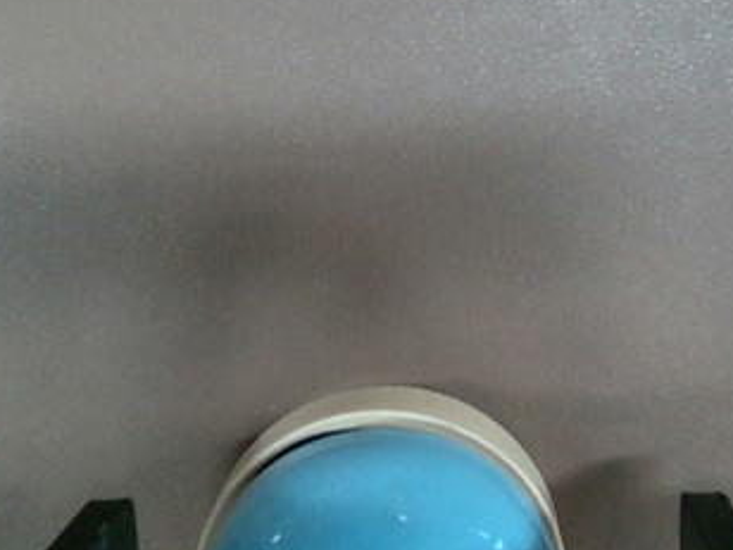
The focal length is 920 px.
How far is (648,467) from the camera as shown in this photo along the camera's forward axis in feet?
0.545

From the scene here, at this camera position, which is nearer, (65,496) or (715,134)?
(715,134)

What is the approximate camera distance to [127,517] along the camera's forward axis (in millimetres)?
155

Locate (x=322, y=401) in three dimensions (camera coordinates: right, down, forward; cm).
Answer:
(-0.7, 2.2, 16.8)

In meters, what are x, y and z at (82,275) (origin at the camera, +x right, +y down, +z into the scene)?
(-0.049, 0.000, 0.168)

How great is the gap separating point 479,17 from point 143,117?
6.1cm

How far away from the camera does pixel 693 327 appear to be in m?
0.161

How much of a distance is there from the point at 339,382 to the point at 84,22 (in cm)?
7.6

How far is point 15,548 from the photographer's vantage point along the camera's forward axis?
0.584 ft

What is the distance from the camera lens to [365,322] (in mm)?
166

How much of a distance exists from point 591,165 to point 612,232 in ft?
0.041

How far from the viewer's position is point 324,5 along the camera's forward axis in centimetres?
15.6

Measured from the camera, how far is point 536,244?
161 mm

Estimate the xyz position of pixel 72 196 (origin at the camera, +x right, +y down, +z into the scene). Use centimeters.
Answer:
(-5.1, -1.4, 16.6)

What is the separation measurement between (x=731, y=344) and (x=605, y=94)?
50 mm

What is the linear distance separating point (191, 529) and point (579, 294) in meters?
0.081

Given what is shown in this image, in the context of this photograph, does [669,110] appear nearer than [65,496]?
Yes

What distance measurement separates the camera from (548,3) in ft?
0.502

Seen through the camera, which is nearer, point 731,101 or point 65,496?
point 731,101

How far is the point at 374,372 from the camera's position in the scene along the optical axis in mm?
167

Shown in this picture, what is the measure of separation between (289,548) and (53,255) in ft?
0.221
